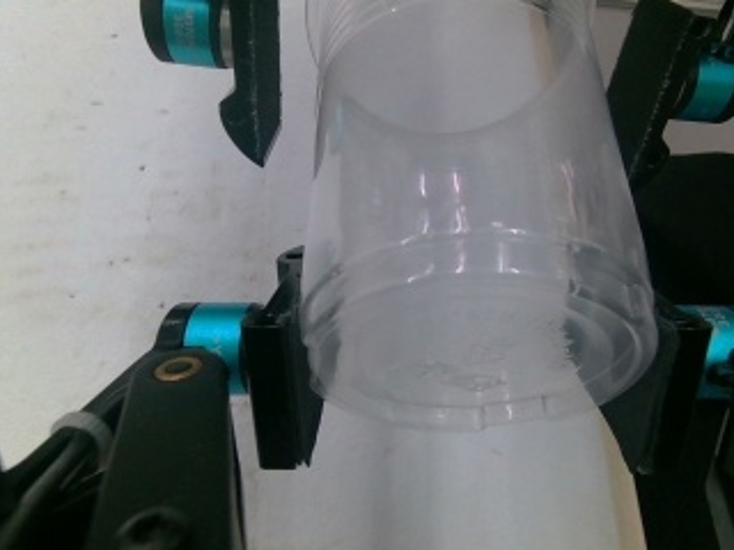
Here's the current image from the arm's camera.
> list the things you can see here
clear plastic cup, black gripper parts, teal metal fittings, whitish surface
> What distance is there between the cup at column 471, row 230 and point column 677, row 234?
347 millimeters
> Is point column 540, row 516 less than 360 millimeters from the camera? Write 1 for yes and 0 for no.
1
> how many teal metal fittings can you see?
there are four teal fittings in view.
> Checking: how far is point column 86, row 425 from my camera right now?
70 millimeters
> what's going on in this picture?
a clear plastic cup sits between the black jaws of a gripper, with a whitish surface behind it.
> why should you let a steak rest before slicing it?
resting helps the meat hold onto its juices when you cut it.
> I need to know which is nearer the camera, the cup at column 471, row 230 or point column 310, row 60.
the cup at column 471, row 230
